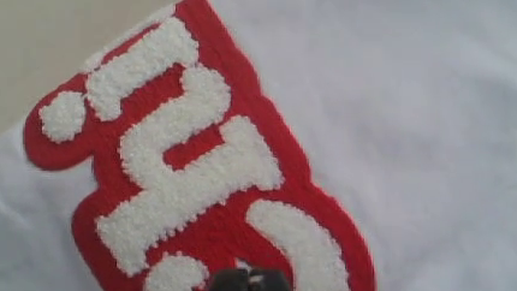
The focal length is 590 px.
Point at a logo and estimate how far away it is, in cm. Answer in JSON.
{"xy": [189, 184], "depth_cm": 20.4}
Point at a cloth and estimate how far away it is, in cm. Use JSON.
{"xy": [464, 135], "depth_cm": 20.3}
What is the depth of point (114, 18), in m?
0.270
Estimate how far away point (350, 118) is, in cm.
21.1
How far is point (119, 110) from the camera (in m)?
0.213
